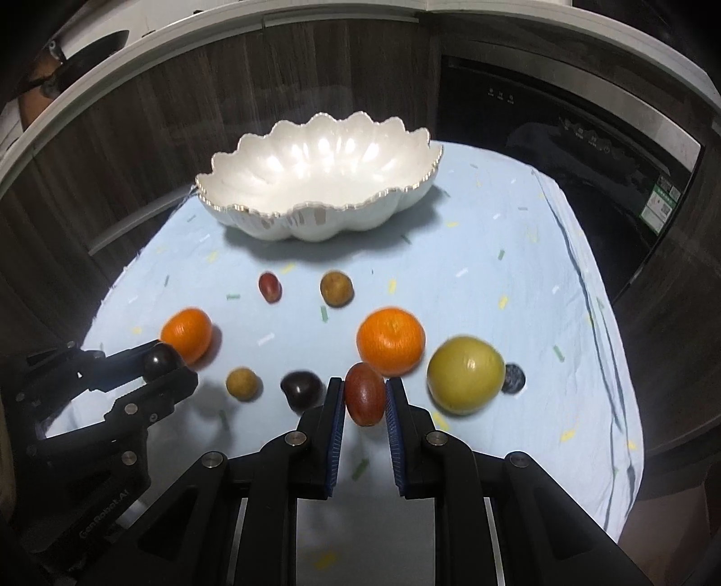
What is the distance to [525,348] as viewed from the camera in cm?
18.8

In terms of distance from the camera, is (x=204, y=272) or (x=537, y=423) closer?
(x=537, y=423)

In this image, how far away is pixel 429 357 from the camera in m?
0.192

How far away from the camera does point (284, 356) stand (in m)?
0.197

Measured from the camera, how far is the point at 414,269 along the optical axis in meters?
0.242

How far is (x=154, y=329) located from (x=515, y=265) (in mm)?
356

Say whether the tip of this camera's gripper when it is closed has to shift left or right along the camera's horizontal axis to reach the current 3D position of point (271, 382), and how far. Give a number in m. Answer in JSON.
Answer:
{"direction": "left", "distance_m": 0.065}

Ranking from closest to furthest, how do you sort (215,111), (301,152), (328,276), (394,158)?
(328,276) → (394,158) → (301,152) → (215,111)

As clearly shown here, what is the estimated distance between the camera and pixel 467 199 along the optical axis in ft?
1.019

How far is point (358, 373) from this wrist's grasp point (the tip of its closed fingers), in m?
0.014

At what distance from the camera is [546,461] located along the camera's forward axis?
0.134 metres

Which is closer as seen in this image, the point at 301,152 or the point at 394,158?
the point at 394,158

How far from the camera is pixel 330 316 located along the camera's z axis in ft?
0.713

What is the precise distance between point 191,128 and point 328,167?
1.177 ft

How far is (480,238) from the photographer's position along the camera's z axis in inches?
10.43

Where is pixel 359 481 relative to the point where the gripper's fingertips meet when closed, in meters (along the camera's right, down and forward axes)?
(-0.003, 0.065, 0.014)

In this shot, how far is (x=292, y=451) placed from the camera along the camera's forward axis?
7.2cm

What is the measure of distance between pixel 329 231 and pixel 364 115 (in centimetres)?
25.3

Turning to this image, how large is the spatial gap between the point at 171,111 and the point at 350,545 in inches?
27.46

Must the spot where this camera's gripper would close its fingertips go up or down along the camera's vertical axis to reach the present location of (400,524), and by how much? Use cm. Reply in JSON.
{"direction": "down", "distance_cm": 8.7}

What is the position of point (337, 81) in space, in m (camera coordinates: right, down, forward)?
(-0.056, -0.508, 0.462)

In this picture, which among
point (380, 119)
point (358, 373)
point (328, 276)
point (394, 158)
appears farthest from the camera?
point (380, 119)

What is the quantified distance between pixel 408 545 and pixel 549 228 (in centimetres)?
34.6

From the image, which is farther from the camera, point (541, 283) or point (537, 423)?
point (541, 283)

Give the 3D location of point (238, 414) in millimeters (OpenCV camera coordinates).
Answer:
(-86, 72, 170)

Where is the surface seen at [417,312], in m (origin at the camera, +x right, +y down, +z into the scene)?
(0.043, 0.001, 0.216)

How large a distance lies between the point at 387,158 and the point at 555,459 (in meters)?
0.382
